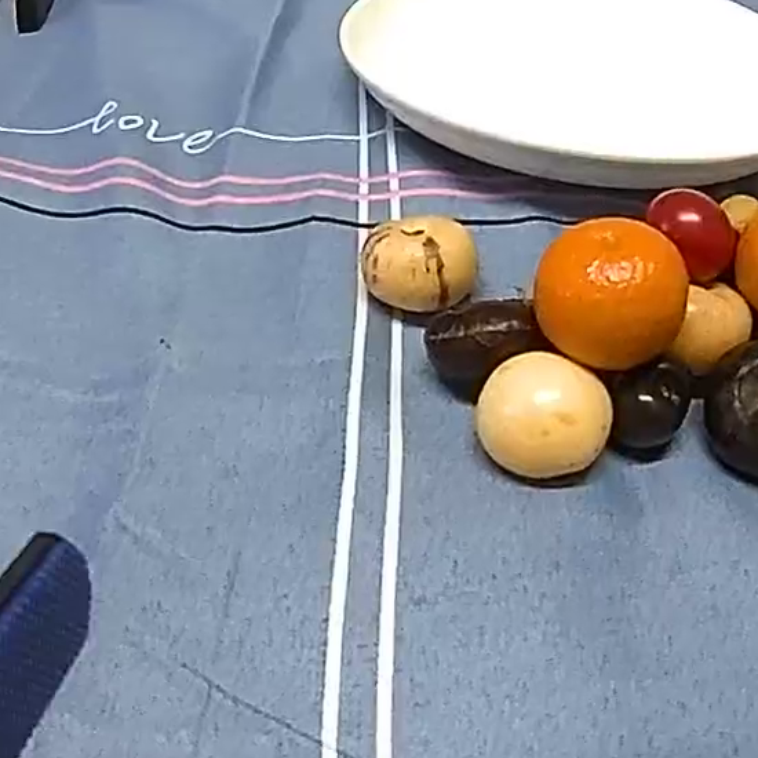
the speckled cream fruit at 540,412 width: 0.04 meters
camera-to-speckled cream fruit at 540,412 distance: 0.24 meters
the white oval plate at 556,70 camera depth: 0.45 meters
